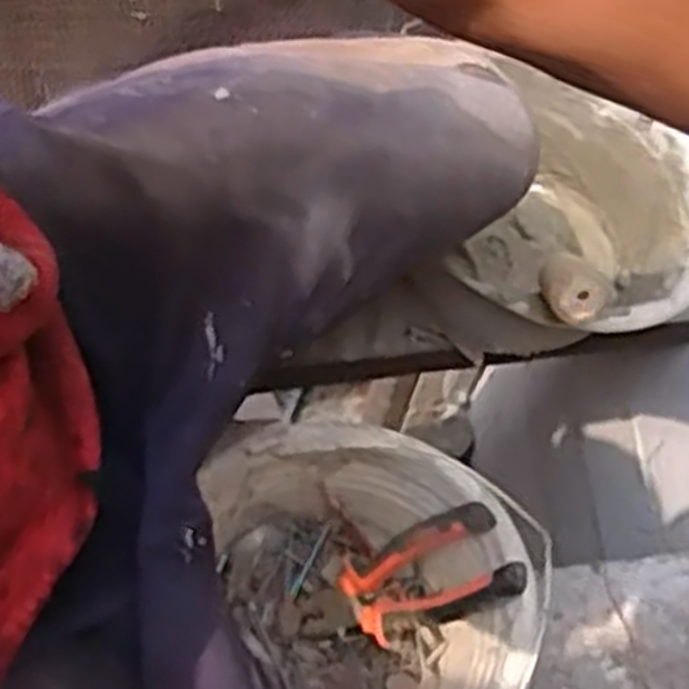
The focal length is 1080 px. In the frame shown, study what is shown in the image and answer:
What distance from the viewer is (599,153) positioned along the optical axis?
0.89 metres

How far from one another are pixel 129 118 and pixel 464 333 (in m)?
0.41

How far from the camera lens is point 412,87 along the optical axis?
600 mm

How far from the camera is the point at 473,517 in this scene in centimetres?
71.0

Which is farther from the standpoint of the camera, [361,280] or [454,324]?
[454,324]

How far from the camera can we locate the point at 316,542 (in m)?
0.80

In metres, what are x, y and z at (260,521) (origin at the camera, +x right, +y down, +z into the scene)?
(-0.061, 0.125, 0.790)

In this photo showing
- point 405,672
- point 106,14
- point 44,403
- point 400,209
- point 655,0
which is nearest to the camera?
point 655,0

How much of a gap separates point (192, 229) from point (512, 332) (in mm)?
394

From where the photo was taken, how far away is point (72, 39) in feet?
3.18

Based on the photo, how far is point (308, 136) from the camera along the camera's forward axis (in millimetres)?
576

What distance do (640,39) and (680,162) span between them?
1.947 ft

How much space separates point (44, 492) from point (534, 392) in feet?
3.98

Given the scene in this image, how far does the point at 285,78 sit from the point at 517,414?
1.17 metres

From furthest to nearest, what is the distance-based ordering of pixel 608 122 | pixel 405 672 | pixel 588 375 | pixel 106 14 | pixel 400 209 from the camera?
pixel 588 375 > pixel 106 14 > pixel 608 122 > pixel 405 672 > pixel 400 209

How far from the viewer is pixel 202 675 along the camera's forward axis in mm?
536

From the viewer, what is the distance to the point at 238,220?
0.57 m

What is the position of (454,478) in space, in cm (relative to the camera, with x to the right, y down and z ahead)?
(7.0, 8.5, 71.8)

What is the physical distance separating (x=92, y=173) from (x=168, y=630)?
235mm

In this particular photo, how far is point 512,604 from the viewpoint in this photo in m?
0.70

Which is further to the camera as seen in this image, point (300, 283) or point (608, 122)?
point (608, 122)

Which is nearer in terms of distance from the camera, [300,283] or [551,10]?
[551,10]

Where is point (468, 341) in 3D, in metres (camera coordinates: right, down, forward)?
(0.103, -0.004, 0.915)
